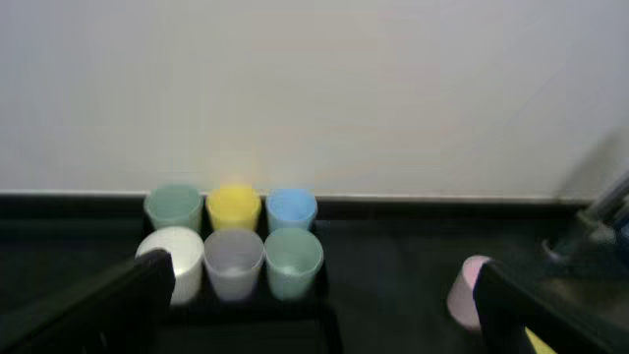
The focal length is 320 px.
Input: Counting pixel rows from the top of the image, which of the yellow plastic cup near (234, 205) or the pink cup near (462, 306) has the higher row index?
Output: The pink cup.
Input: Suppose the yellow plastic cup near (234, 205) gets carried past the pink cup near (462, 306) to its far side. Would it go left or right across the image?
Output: Right.
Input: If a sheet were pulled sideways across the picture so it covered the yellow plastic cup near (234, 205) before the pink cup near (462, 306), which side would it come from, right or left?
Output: Left.
